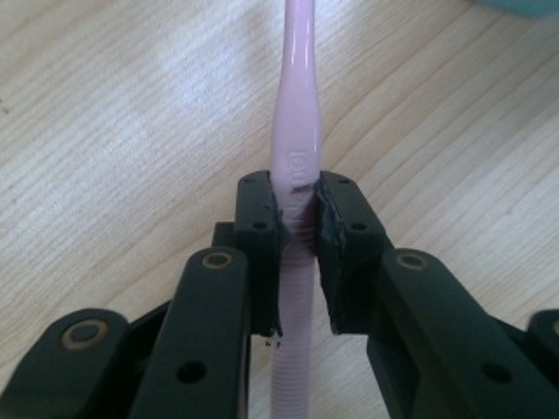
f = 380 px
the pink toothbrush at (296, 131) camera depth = 4 inches
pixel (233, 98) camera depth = 6 inches
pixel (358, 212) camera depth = 4 inches
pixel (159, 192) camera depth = 6 inches
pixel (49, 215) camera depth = 5 inches
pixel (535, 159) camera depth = 6 inches
